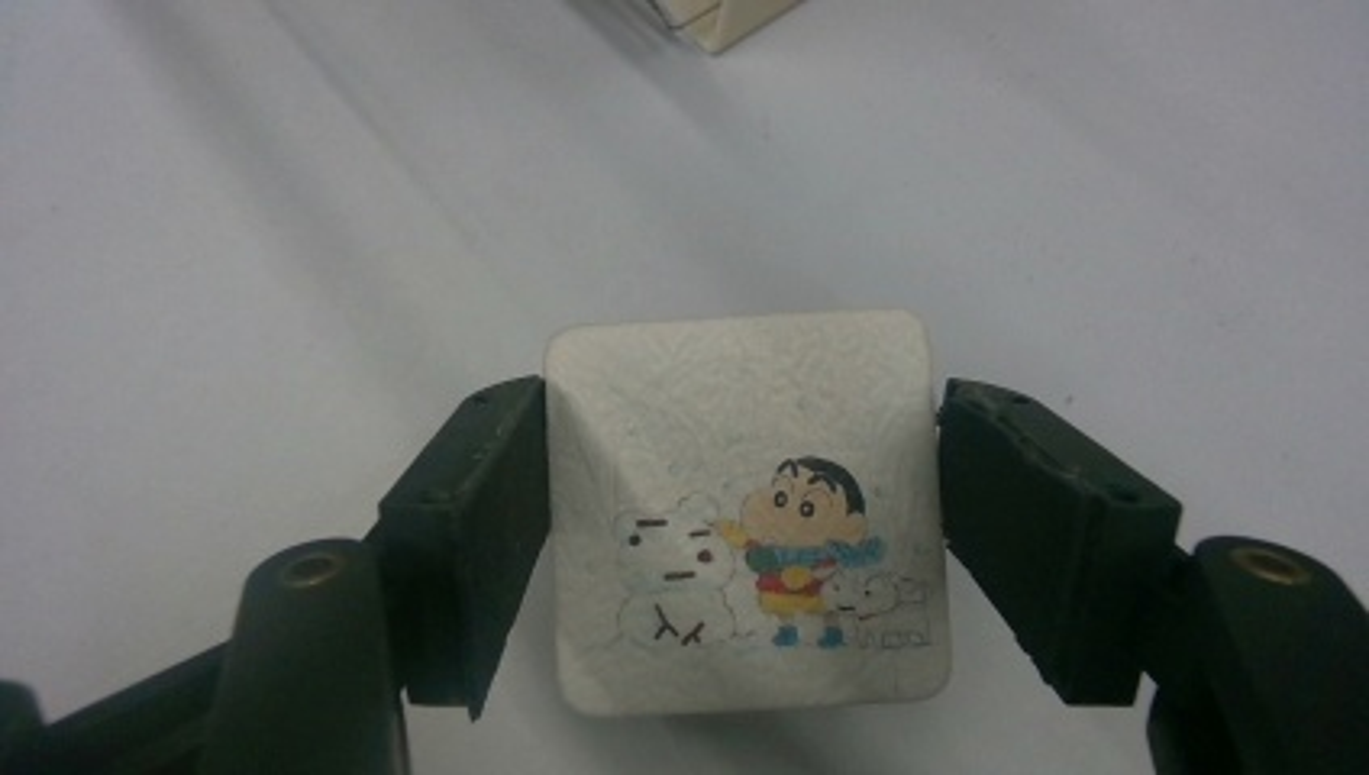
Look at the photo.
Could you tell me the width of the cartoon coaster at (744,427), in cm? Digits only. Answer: 4.8
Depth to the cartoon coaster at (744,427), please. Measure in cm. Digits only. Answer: 8.9
